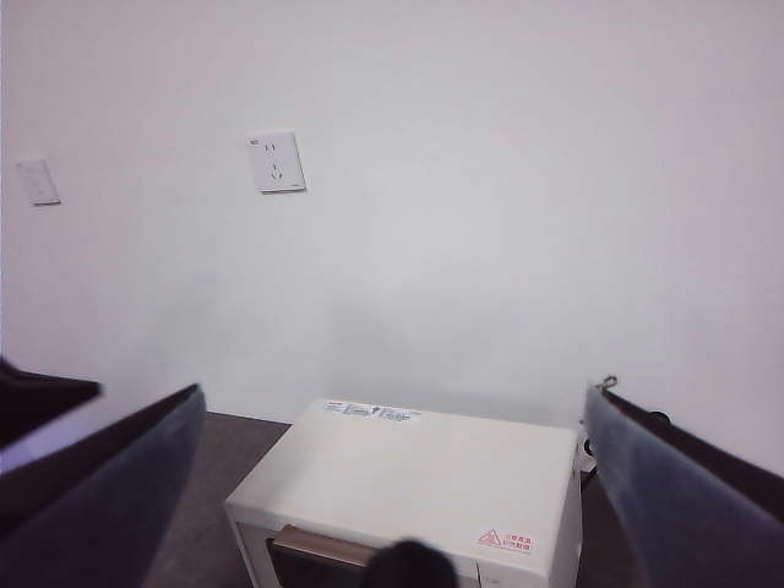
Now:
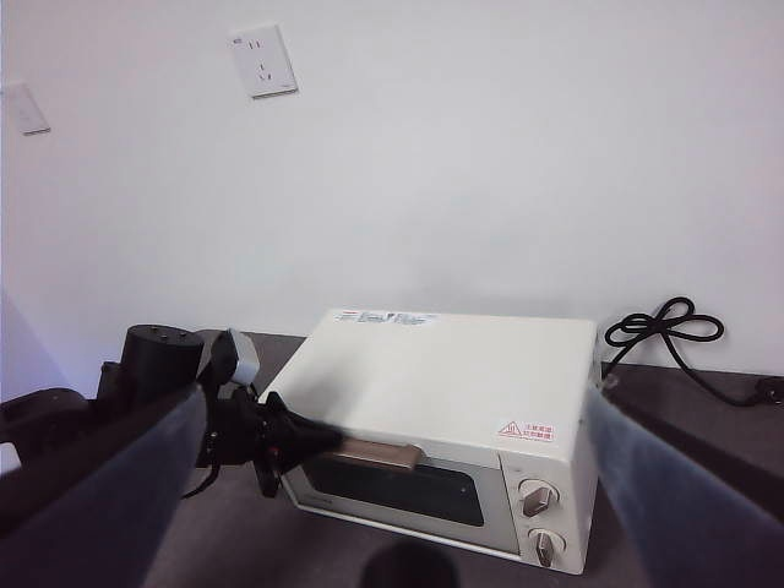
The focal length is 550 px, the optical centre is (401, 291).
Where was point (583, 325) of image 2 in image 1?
[564, 434]
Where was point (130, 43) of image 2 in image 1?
[152, 134]
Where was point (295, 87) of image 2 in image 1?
[304, 187]
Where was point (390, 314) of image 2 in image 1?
[375, 408]
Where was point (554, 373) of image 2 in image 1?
[534, 481]
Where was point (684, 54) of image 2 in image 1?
[659, 190]
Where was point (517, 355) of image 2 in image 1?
[499, 460]
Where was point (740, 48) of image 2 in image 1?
[710, 189]
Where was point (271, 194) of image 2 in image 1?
[268, 281]
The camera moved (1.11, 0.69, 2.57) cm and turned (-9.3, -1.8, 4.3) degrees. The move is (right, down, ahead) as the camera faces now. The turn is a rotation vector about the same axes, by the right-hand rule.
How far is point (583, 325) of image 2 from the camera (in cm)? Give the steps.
Same point in image 1: (564, 434)
Lens distortion: small
With the camera's turn undone = (564, 434) rotated by (9.3, 1.8, -4.3) degrees = (585, 330)
Disparity in y = 330 - 325 = 5 px, too small to triangulate
Estimated depth: about 63.2 cm
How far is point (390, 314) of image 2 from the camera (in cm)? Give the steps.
Same point in image 1: (375, 408)
Lens distortion: small
With the camera's turn undone = (375, 408) rotated by (9.3, 1.8, -4.3) degrees = (398, 318)
Disparity in x = 398 - 390 = 8 px, too small to triangulate
Estimated depth: about 74.5 cm
